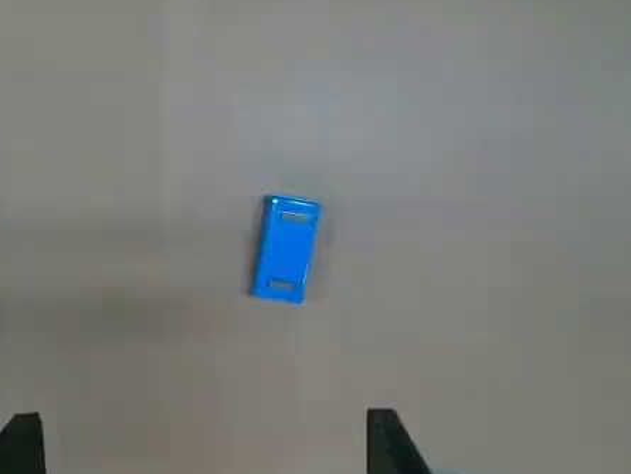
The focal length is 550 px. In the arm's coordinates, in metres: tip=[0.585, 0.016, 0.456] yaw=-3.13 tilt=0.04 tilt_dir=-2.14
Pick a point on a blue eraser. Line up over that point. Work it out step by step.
Blue eraser: at (289, 217)
Going straight down, the gripper lands at: (224, 239)
Gap right in the picture ≈ 0.068 m
Gap up in the picture ≈ 0.025 m
Picture right, in the arm's axes = (cos(yaw), sin(yaw)) = (cos(-3.13), sin(-3.13)) = (-1.000, -0.012)
Picture up, in the arm's axes = (-sin(yaw), cos(yaw)) = (0.012, -1.000)
Move = gap right × picture right + gap up × picture up = 0.068 × (-1.000, -0.012) + 0.025 × (0.012, -1.000) = (-0.068, -0.026) m
New position = tip + move = (0.585, 0.016) + (-0.068, -0.026) = (0.517, -0.010) m
Distance to move = √((-0.068)² + (-0.026)²) = 0.073 m
Lined up before moving (within 0.02 m)? 0.073 ≥ 0.02, so no
